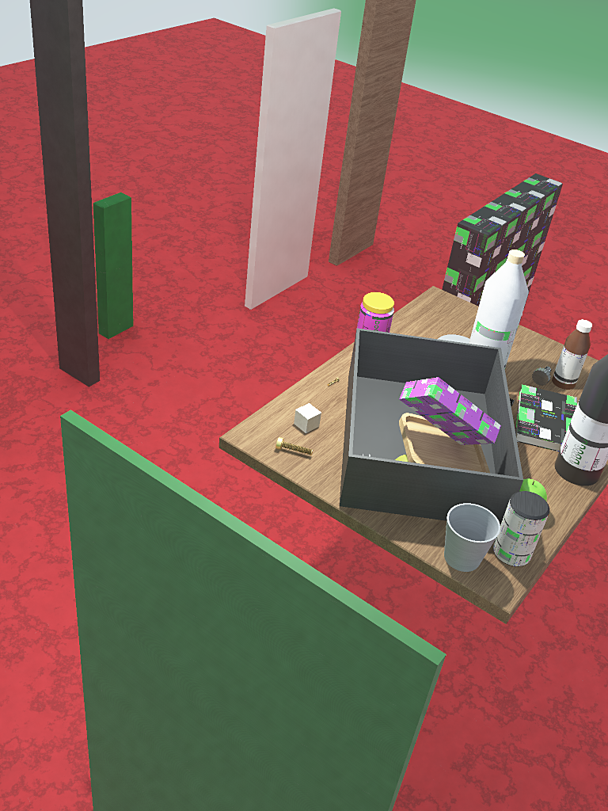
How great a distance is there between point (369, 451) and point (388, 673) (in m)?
0.65

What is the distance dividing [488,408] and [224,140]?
147.67 inches

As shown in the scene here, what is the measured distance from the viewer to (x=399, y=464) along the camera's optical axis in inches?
58.54

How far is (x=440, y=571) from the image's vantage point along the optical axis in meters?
1.47

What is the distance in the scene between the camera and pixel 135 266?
3.90 meters

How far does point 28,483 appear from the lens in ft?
9.14

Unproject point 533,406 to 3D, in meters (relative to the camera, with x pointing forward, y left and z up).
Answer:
(1.821, -0.477, -0.002)

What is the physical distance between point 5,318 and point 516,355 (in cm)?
224.4

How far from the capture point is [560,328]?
3883 mm

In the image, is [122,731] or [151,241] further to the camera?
[151,241]

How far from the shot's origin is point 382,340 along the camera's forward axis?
1.81 meters

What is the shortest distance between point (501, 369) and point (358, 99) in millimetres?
2236

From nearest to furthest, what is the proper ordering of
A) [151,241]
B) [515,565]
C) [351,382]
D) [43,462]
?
[515,565], [351,382], [43,462], [151,241]

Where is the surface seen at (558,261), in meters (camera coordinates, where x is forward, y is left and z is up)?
(4.381, -1.275, 0.720)

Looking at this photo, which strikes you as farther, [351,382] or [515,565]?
[351,382]

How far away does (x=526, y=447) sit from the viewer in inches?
68.72

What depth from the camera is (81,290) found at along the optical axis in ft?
9.67
